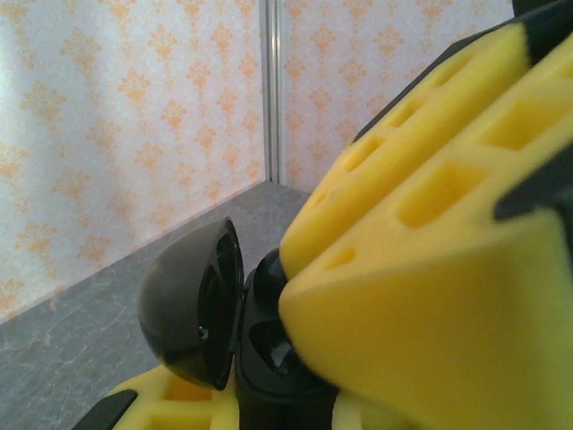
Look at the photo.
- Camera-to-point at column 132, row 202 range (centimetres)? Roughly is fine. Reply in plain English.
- The camera sees the point at column 132, row 202 at a depth of 65 centimetres.
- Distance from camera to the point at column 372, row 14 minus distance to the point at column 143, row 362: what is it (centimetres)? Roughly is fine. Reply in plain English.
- The range offset of the point at column 372, row 14 beyond the point at column 143, row 362 is 21 centimetres.
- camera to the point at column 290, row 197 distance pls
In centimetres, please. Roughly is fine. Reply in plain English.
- The distance from the camera to the point at column 290, row 197 is 85 centimetres.
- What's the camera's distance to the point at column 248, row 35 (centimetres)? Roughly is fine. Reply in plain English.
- The point at column 248, row 35 lies at roughly 75 centimetres from the camera.
